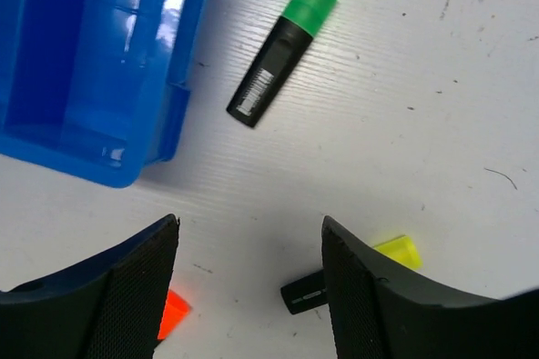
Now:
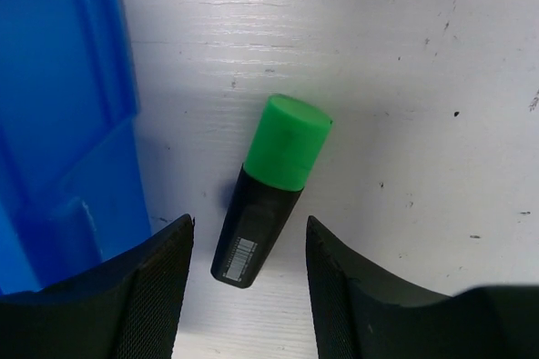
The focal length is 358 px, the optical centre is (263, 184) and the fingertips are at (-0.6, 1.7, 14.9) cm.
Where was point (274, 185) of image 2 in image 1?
[300, 26]
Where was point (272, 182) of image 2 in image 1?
[299, 23]
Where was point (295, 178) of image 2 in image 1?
[313, 26]
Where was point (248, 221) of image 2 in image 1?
[273, 53]
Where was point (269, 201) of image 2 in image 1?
[293, 37]
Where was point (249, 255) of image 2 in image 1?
[264, 87]
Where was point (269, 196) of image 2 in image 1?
[295, 33]
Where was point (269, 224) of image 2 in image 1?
[286, 59]
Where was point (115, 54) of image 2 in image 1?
out of view
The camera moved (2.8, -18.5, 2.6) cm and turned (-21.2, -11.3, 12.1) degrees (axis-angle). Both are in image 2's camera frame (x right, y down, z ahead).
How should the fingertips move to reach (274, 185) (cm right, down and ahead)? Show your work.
Match in image 1: (300, 26)
Lens distortion: small
Without the rotation = (300, 26) rotated by (21.2, 11.3, -12.1) degrees = (333, -200)
Shift in y = -200 - 185 = -385 px
Pixels from centre = -200 - 184 = -384 px
Depth = (focal length * move down - pixels from centre * move ahead) / shift = (358 * (-18.5) - (-384) * 2.6) / (-385) = (-6623 - (-998.4)) / (-385) = -5624.6 / (-385) = 14.6 cm
Right of the camera = (x - centre x) * depth / focal length = (274 - 263) * 14.6 / 358 = 0.4 cm
Down from the camera = (y - centre y) * depth / focal length = (185 - 184) * 14.6 / 358 = 0.0 cm
Offset = (right, down, depth) - fingertips = (0.4, 0.0, 14.6) - (-0.6, 1.7, 14.9) = (1.0, -1.7, -0.3) cm
Between the fingers? maybe
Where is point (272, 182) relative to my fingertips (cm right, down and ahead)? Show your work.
Match in image 1: (299, 23)
Lens distortion: small
Without the rotation = (299, 23) rotated by (21.2, 11.3, -12.1) degrees = (331, -205)
Shift in y = -205 - 182 = -387 px
Pixels from centre = -205 - 184 = -389 px
Depth = (focal length * move down - pixels from centre * move ahead) / shift = (358 * (-18.5) - (-389) * 2.6) / (-387) = (-6623 - (-1011.4)) / (-387) = -5611.6 / (-387) = 14.5 cm
Right of the camera = (x - centre x) * depth / focal length = (272 - 263) * 14.5 / 358 = 0.4 cm
Down from the camera = (y - centre y) * depth / focal length = (182 - 184) * 14.5 / 358 = -0.1 cm
Offset = (right, down, depth) - fingertips = (0.4, -0.1, 14.5) - (-0.6, 1.7, 14.9) = (1.0, -1.8, -0.4) cm
Between the fingers? maybe
